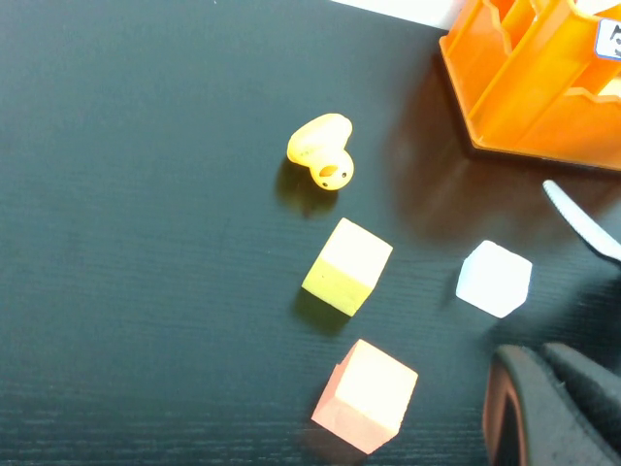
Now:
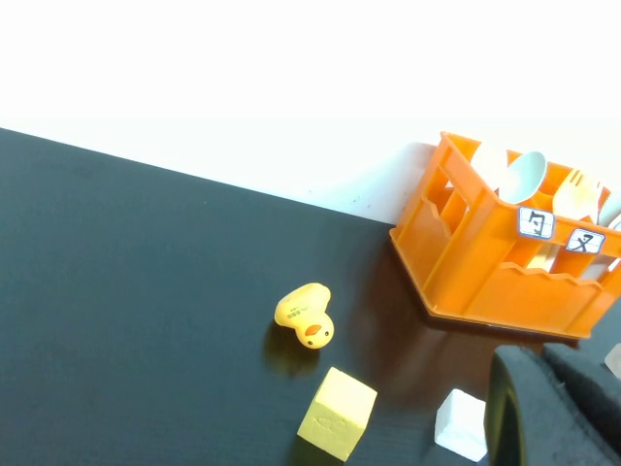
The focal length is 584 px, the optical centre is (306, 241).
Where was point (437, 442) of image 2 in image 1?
[458, 295]
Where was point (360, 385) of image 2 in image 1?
[373, 239]
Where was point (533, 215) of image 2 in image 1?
[616, 30]
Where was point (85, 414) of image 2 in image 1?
[70, 262]
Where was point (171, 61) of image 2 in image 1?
out of view
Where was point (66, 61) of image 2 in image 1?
out of view
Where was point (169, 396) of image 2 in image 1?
[163, 243]
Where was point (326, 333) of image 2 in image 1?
[343, 174]
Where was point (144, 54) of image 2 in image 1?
out of view
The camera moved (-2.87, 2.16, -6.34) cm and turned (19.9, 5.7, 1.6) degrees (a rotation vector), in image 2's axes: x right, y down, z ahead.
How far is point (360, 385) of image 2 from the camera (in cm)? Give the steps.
Same point in image 1: (373, 239)
Lens distortion: small
Corrected for the turn = (373, 239) rotated by (-19.9, -5.7, -1.6) degrees = (319, 448)
Disparity in y = 448 - 385 = 63 px
Pixels from centre = 448 - 241 = 207 px
Depth = (focal length * move down - pixels from centre * move ahead) / disparity = (584 * 2.16 - 207 * (-6.34)) / 63 = (1261.44 - (-1312.38)) / 63 = 2573.82 / 63 = 40.9 cm
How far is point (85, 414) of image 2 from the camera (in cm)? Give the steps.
Same point in image 1: (70, 262)
Lens distortion: small
Corrected for the turn = (70, 262) rotated by (-19.9, -5.7, -1.6) degrees = (-20, 492)
Disparity in x = -20 - 85 = -105 px
Pixels from centre = -20 - 306 = -326 px
Depth = (focal length * move right - pixels from centre * move ahead) / disparity = (584 * (-2.87) - (-326) * (-6.34)) / (-105) = (-1676.08 - 2066.84) / (-105) = -3742.92 / (-105) = 35.6 cm
